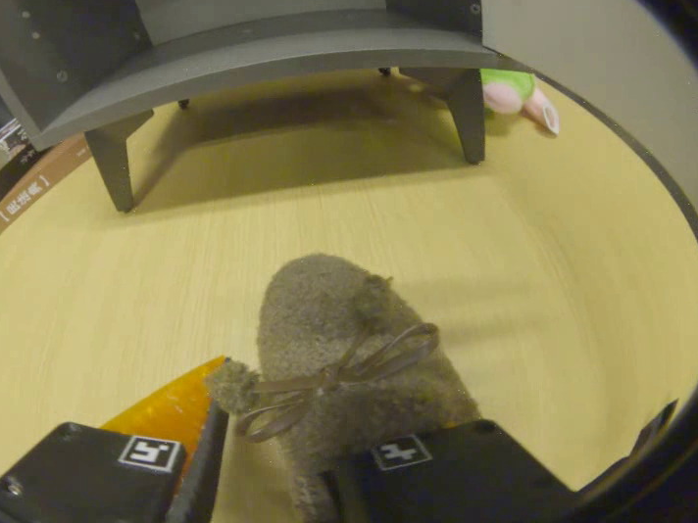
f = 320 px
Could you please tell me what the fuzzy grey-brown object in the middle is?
It looks like a soft slipper or shoe.
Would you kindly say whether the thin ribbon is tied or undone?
Tied in a bow.
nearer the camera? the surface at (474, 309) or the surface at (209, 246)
surface at (474, 309)
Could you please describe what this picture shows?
A gripper with black, marker-tagged parts is near a fuzzy grey-brown slipper on a pale wood-look surface, with a dark grey piece of furniture on short legs behind it.
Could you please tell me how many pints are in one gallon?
Eight pints.
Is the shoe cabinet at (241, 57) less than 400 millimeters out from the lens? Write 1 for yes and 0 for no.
1
